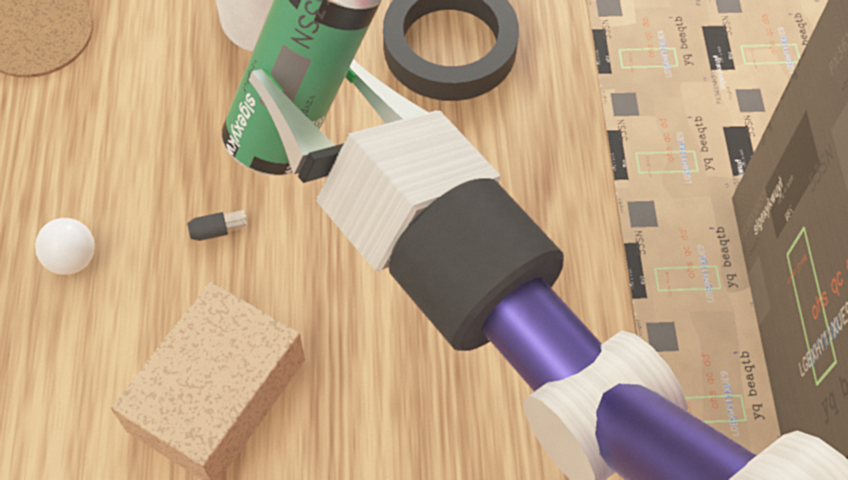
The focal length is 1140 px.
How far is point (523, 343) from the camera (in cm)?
55.4
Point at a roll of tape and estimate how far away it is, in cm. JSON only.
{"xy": [443, 76], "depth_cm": 87.4}
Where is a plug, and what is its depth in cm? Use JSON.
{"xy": [216, 225], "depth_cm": 82.1}
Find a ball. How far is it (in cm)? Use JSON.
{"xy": [64, 246], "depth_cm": 78.4}
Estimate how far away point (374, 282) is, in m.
0.815
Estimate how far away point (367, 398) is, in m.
0.773
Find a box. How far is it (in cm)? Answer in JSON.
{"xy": [210, 383], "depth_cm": 72.6}
